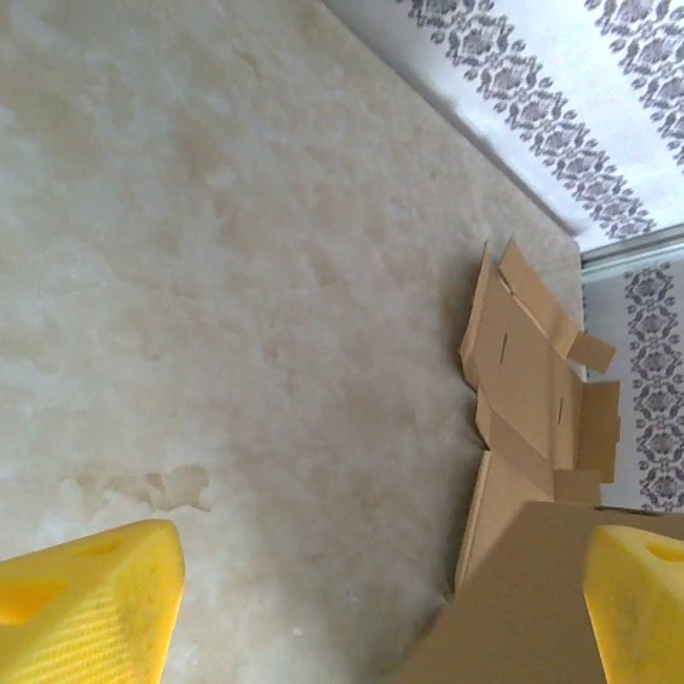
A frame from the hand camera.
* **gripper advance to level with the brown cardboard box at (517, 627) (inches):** 4
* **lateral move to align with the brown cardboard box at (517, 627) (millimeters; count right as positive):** +60
